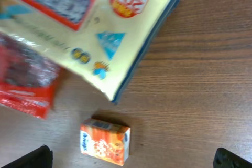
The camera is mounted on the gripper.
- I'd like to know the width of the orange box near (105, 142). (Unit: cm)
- 7.8 centimetres.
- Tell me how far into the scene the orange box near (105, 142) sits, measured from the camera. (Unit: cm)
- 24.2 centimetres.
